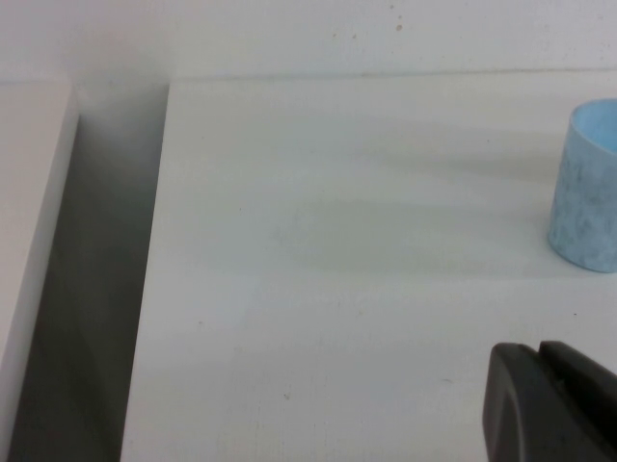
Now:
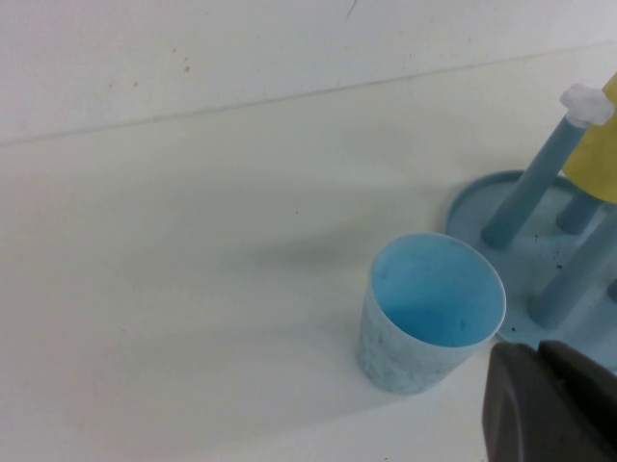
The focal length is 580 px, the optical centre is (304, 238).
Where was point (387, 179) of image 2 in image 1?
hidden
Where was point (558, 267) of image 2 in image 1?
out of view
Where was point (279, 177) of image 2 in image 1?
[472, 119]
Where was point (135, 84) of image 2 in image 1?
[354, 36]
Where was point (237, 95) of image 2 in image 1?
[439, 61]
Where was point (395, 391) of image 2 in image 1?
[588, 264]
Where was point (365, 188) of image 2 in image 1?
[561, 133]
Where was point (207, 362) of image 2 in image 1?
[394, 222]
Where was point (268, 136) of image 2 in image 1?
[464, 93]
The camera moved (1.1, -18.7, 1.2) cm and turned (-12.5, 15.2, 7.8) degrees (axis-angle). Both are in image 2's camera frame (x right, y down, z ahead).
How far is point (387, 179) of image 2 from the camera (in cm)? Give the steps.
Same point in image 1: hidden, so can't triangulate
Depth by eye ≈ 52.7 cm
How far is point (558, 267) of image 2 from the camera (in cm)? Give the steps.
Same point in image 1: out of view, so can't triangulate
Depth by eye ≈ 46.4 cm
